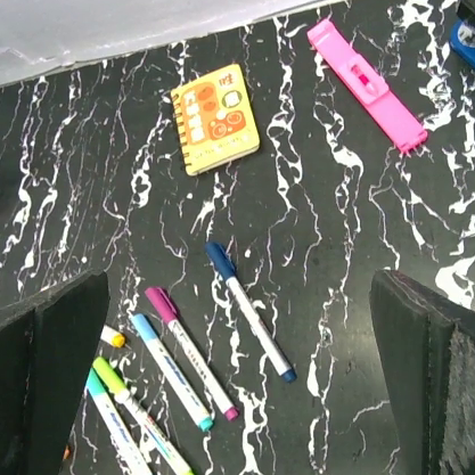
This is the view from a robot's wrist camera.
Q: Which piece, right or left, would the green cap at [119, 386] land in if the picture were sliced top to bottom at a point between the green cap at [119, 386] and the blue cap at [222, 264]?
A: left
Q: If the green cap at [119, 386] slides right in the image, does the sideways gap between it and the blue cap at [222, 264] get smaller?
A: yes
